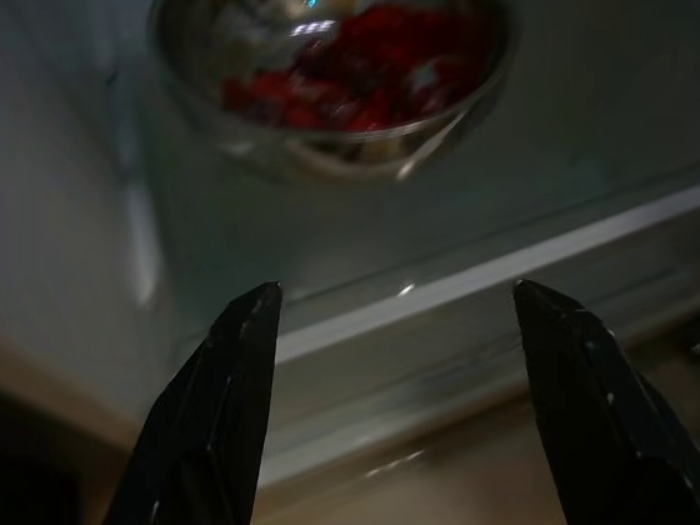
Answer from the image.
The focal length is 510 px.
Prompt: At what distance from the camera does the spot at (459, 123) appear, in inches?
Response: I'd say 8.9 in.

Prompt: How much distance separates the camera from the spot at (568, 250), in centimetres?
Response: I'd estimate 29.6 cm.

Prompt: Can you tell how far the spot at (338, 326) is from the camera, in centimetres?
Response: Roughly 26.2 cm from the viewpoint.

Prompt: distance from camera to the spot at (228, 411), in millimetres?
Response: 75 mm from the camera.

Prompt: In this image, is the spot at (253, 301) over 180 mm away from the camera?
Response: No

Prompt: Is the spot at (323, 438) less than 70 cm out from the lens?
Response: Yes

